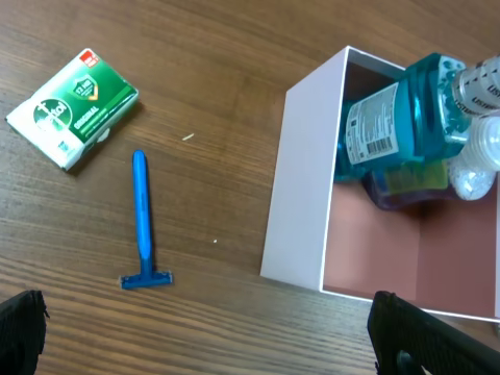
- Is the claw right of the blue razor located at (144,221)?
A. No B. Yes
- B.
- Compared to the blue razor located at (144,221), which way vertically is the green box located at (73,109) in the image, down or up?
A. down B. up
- B.
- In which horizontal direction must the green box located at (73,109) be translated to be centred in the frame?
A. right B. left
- A.
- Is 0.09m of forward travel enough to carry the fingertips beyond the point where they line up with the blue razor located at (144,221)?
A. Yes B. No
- B.
